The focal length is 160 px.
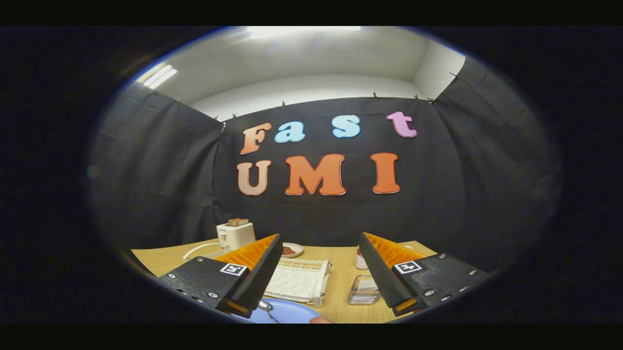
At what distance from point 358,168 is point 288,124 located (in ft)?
1.726

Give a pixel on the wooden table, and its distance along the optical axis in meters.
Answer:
[340,277], 0.450 meters

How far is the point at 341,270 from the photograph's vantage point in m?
0.501

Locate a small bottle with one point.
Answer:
(361,260)

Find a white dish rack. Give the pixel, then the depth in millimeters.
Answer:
(299, 279), 413 millimeters

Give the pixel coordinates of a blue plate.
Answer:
(292, 313)

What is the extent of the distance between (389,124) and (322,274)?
35.13 inches

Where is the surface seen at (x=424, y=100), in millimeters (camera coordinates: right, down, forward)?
(752, -649, 776)

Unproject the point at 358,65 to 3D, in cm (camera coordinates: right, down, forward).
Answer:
(41.4, -129.0, 109.8)

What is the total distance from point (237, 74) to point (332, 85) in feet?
3.309

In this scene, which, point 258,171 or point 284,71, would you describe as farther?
point 284,71

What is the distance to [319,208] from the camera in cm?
79.7

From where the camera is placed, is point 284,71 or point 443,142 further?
point 284,71

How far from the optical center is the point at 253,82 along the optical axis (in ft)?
4.226

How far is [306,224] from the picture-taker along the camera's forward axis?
31.32 inches

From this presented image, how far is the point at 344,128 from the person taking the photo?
2.760 ft

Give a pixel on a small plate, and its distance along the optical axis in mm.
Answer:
[292,250], 668 mm

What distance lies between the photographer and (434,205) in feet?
2.237

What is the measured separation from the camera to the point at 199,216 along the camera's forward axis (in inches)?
33.80

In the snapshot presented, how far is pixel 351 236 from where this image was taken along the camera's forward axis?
0.742 m

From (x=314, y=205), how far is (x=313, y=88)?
1.132 meters

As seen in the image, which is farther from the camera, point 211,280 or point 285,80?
point 285,80

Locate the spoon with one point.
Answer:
[266,307]
